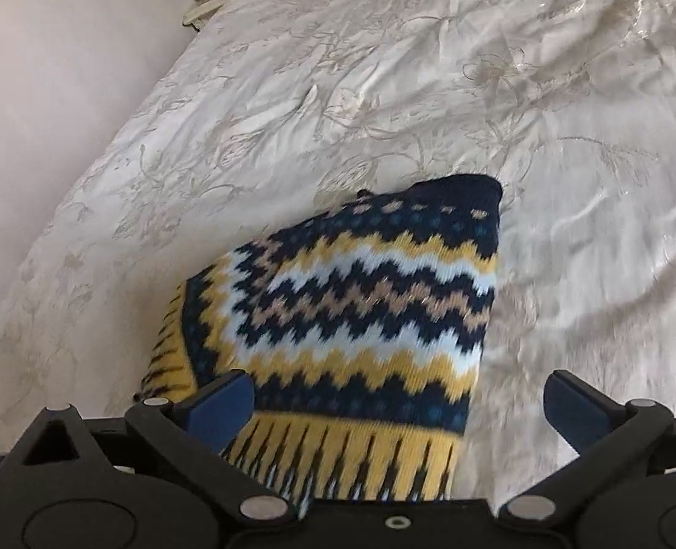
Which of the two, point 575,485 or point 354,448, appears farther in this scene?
point 354,448

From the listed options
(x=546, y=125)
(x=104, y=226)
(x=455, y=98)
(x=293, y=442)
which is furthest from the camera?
(x=104, y=226)

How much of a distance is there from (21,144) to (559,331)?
4.615 feet

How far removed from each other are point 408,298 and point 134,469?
157 mm

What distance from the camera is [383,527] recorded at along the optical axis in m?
0.054

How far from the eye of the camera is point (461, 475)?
191 millimetres

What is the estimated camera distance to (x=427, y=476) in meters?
0.180

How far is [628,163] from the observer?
0.228m

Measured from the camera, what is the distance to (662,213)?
20.1 cm

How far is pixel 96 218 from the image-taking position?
0.534 meters

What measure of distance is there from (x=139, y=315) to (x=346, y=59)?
13.17 inches

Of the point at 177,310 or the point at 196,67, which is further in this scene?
the point at 196,67

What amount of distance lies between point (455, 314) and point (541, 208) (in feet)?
0.304

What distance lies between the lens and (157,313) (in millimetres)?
367

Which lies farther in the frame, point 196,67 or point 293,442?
point 196,67

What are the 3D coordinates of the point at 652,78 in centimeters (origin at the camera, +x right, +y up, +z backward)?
(22.1, 14.5, -24.5)

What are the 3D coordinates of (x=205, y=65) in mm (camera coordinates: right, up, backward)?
(-224, 335, -661)

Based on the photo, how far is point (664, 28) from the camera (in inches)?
10.38

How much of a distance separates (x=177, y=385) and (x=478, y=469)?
0.176 metres

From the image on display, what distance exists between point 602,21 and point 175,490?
1.439ft

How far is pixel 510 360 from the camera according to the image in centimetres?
20.7

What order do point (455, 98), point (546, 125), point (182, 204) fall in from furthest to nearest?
point (182, 204) > point (455, 98) > point (546, 125)

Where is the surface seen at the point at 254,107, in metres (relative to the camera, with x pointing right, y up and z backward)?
(-0.099, 0.190, -0.488)
